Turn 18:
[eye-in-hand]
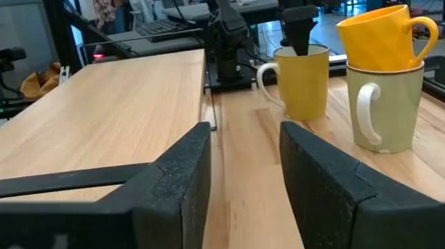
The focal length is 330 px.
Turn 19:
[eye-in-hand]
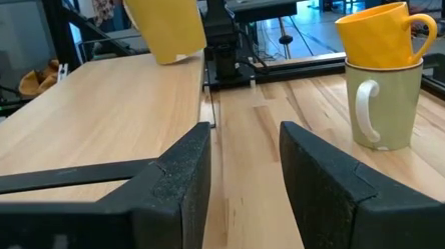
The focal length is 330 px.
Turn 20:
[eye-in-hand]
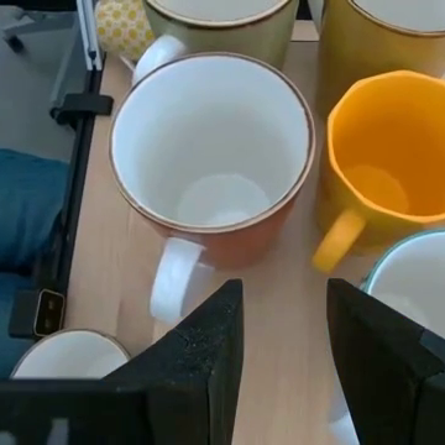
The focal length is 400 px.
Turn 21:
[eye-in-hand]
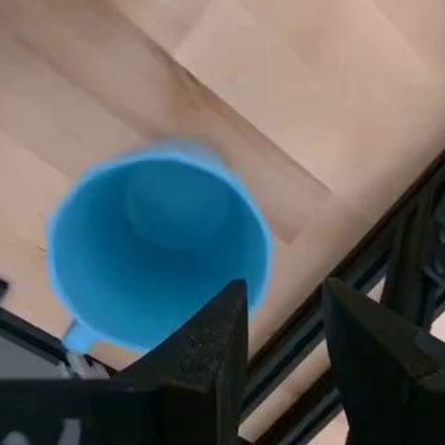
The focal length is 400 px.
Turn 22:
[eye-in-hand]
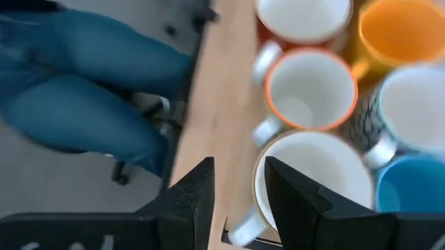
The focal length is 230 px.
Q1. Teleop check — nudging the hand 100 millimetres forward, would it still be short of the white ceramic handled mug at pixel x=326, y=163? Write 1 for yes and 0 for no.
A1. 0

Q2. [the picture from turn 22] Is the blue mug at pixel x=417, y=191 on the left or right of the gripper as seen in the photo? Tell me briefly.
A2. My answer: right.

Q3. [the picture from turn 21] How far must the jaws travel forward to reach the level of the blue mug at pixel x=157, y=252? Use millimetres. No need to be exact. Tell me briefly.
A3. Approx. 129 millimetres.

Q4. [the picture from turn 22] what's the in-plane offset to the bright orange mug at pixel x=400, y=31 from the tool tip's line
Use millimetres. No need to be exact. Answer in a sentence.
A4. You'd go 194 millimetres to the right and 67 millimetres up.

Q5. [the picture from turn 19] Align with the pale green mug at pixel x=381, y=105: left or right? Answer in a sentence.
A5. For the pale green mug at pixel x=381, y=105, it's right.

